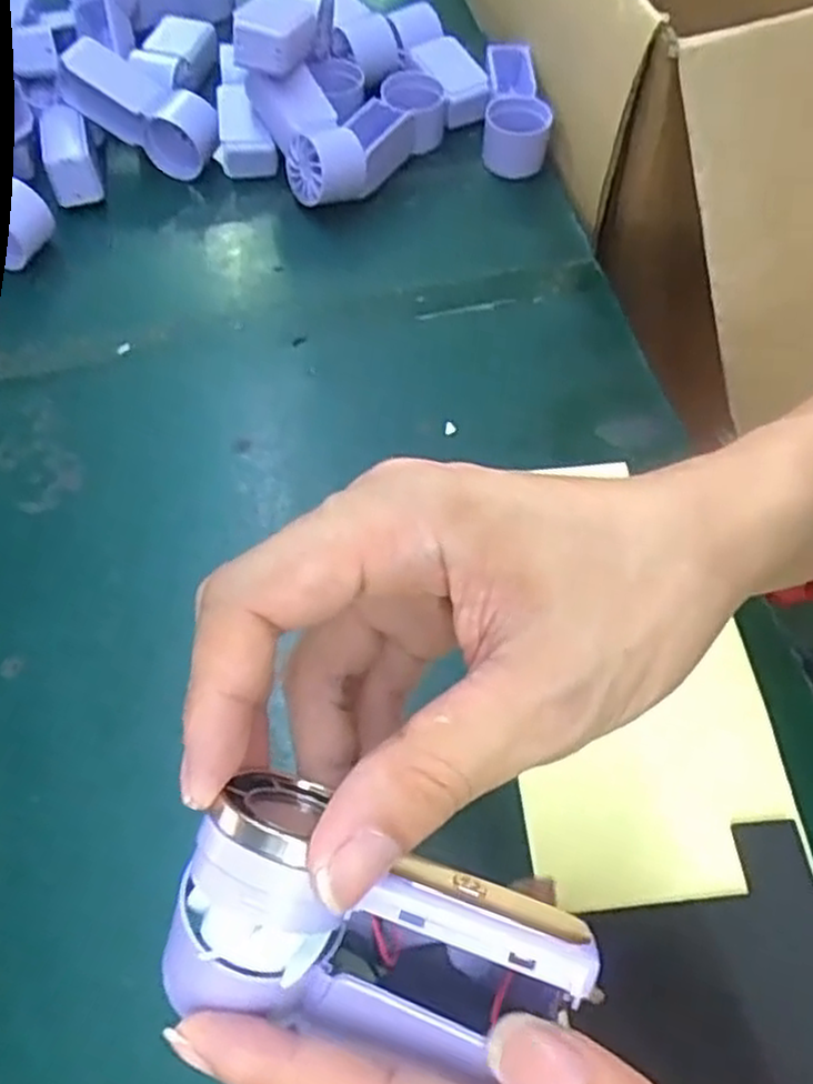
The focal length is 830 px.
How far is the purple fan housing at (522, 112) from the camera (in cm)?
51.8
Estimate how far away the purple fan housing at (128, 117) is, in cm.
48.9
